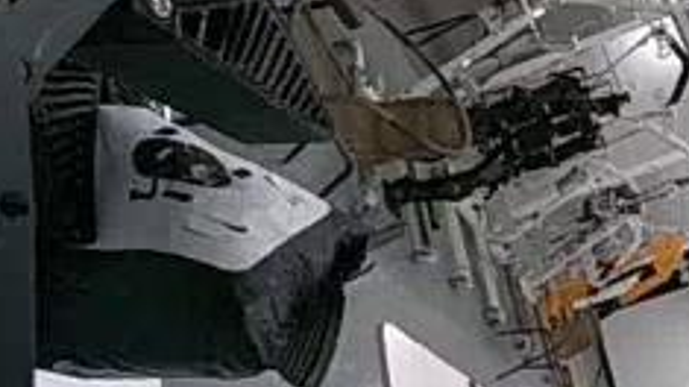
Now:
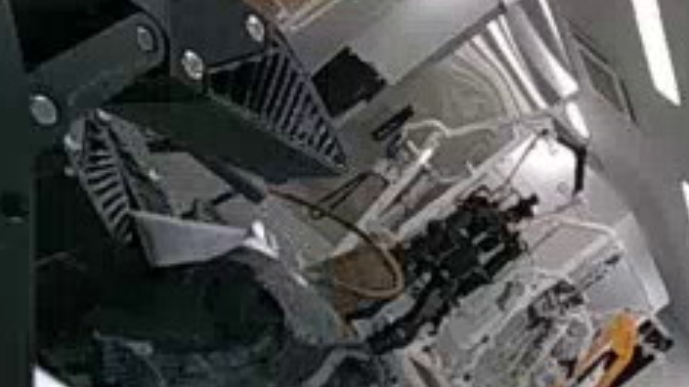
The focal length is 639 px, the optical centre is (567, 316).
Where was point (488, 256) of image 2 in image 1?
[561, 140]
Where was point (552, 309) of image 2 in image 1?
[608, 209]
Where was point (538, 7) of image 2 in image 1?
out of view
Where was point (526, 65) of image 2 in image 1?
out of view
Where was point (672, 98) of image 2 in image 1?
out of view
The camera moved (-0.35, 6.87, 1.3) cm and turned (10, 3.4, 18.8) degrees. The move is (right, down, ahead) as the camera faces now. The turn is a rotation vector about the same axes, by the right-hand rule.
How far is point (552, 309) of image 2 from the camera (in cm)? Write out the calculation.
Same point in image 1: (608, 209)
Lens distortion: small
Without the rotation = (608, 209) rotated by (-10, -3.4, -18.8) degrees = (552, 318)
Parallax in y = 318 - 309 = 9 px, too small to triangulate
Depth by eye ≈ 471.6 cm
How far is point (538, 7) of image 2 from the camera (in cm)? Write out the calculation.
Same point in image 1: out of view, so can't triangulate
Depth by eye ≈ 560.1 cm
